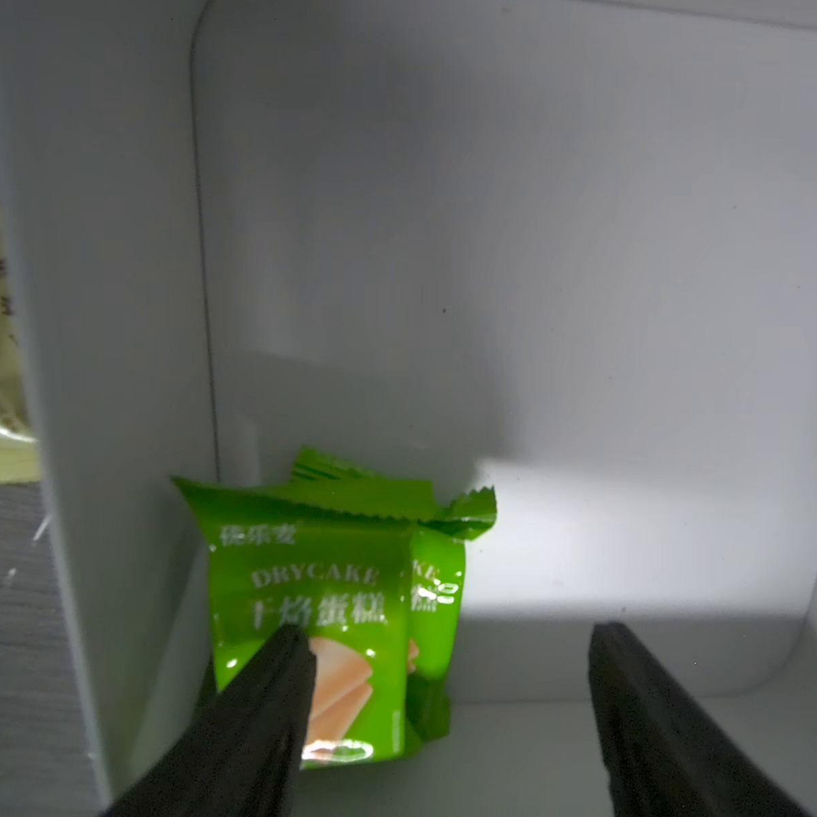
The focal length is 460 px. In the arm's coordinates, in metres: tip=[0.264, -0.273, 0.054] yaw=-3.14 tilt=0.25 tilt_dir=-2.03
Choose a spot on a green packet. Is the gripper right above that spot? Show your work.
Green packet: at (463, 520)
Where the gripper would land: (429, 617)
Gap right in the image ≈ 0.009 m
Gap up in the image ≈ 0.020 m
Image right, in the arm's axes = (cos(yaw), sin(yaw)) = (cos(-3.14), sin(-3.14)) = (-1.000, -0.002)
Image up, in the arm's axes = (-sin(yaw), cos(yaw)) = (0.002, -1.000)
Move = gap right × image right + gap up × image up = 0.009 × (-1.000, -0.002) + 0.020 × (0.002, -1.000) = (-0.009, -0.020) m
New position = tip + move = (0.264, -0.273) + (-0.009, -0.020) = (0.255, -0.293) m
Length of the move = √((-0.009)² + (-0.020)²) = 0.022 m
Lined up (within 0.02 m)? 0.022 ≥ 0.02, so no
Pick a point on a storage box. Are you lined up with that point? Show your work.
Storage box: at (591, 257)
Where the gripper would land: (429, 617)
Gap right in the image ≈ 0.043 m
Gap up in the image ≈ 0.076 m
Image right, in the arm's axes = (cos(yaw), sin(yaw)) = (cos(-3.14), sin(-3.14)) = (-1.000, -0.002)
Image up, in the arm's axes = (-sin(yaw), cos(yaw)) = (0.002, -1.000)
Move = gap right × image right + gap up × image up = 0.043 × (-1.000, -0.002) + 0.076 × (0.002, -1.000) = (-0.043, -0.076) m
New position = tip + move = (0.264, -0.273) + (-0.043, -0.076) = (0.221, -0.349) m
Length of the move = √((-0.043)² + (-0.076)²) = 0.087 m
Lined up (within 0.02 m)? 0.087 ≥ 0.02, so no
